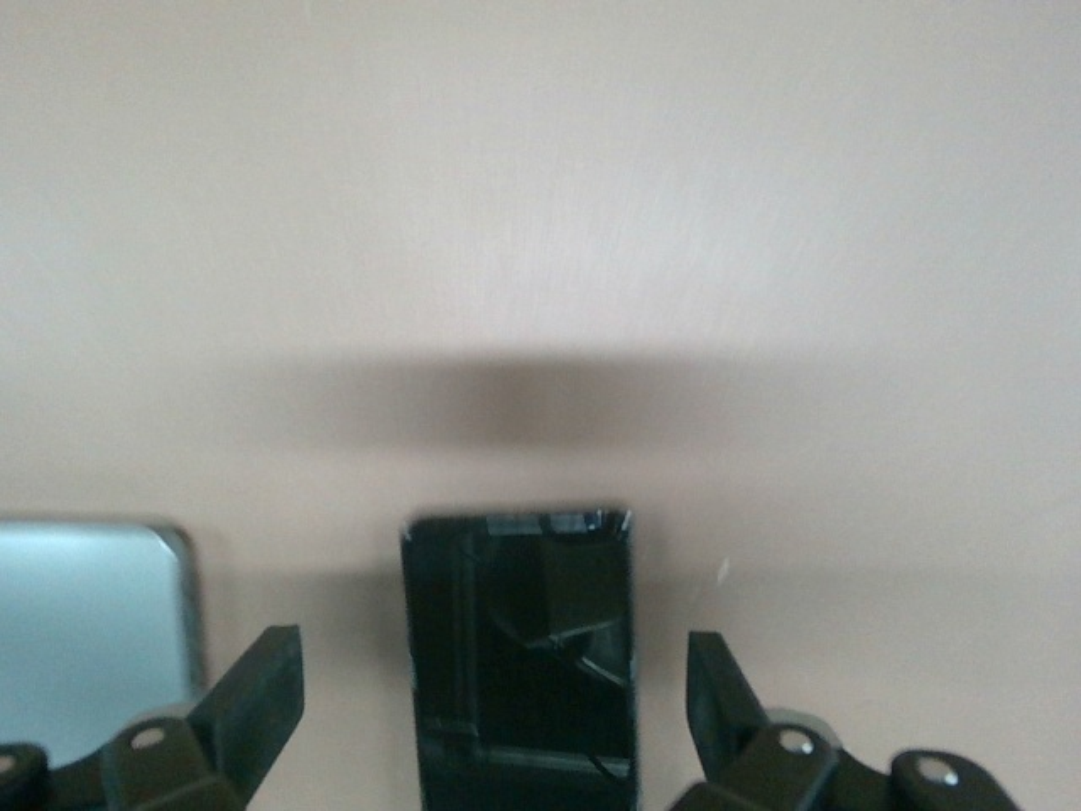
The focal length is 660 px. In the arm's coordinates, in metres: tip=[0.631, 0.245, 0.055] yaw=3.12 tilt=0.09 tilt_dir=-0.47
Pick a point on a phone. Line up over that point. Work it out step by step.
Phone: pixel (516, 595)
Where the gripper would land: (520, 584)
Gap right in the image ≈ -0.002 m
Gap up in the image ≈ -0.003 m
Image right, in the arm's axes = (cos(yaw), sin(yaw)) = (cos(3.12), sin(3.12)) = (-1.000, 0.022)
Image up, in the arm's axes = (-sin(yaw), cos(yaw)) = (-0.022, -1.000)
Move = gap right · image right + gap up · image up = -0.002 · (-1.000, 0.022) + (-0.003) · (-0.022, -1.000) = (0.002, 0.003) m
New position = tip + move = (0.631, 0.245) + (0.002, 0.003) = (0.633, 0.248) m
Distance to move = √(0.002² + 0.003²) = 0.004 m
Already lined up (within 0.02 m)? 0.004 < 0.02, so yes
